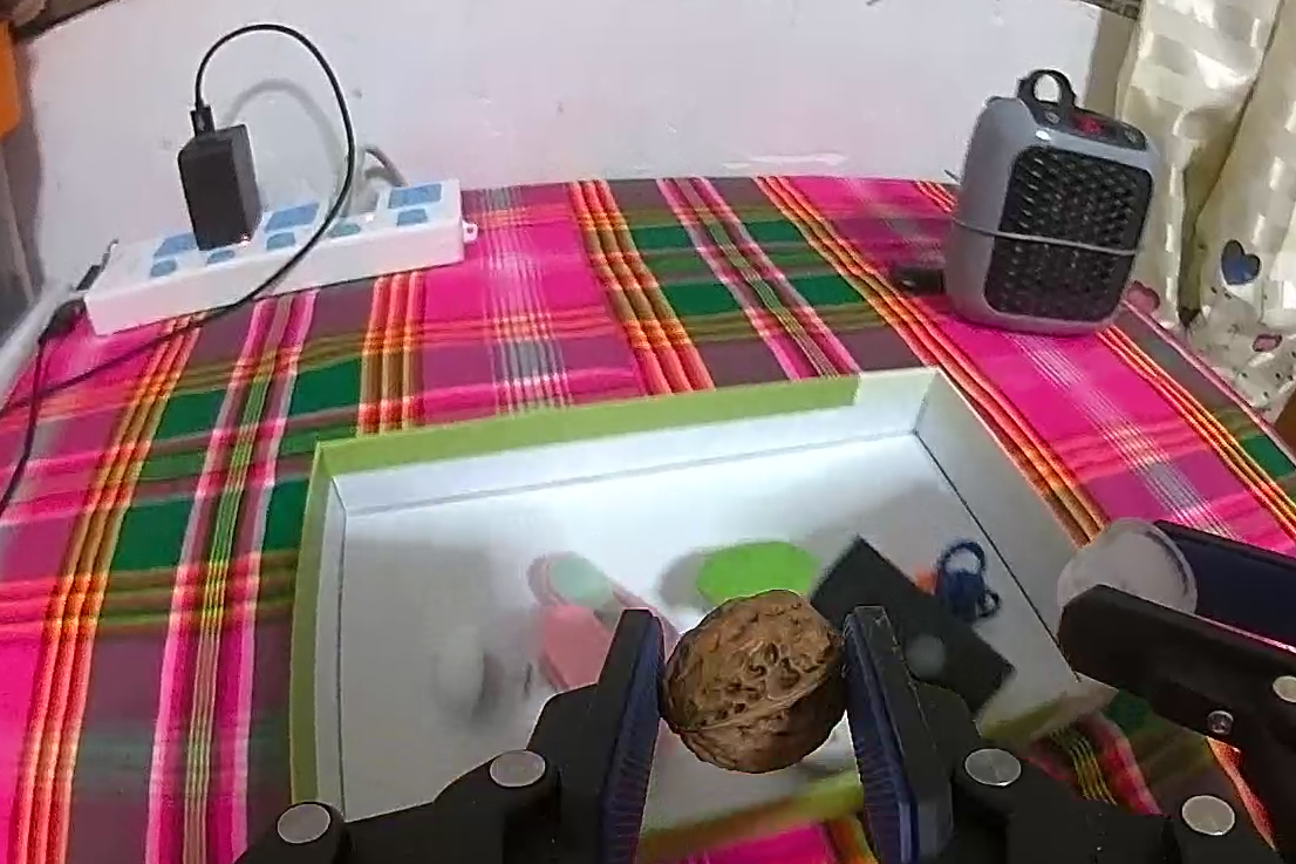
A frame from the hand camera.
For my lab report, what is the width of the walnut near <754, 679>?
3.0 cm
Estimate, in the real 3D scene, the distance from the green-rimmed box near <429, 531> to the walnut near <754, 679>.
17.5 cm
What is the distance between the camera and the green-rimmed box near <429, 531>?
23.8 cm
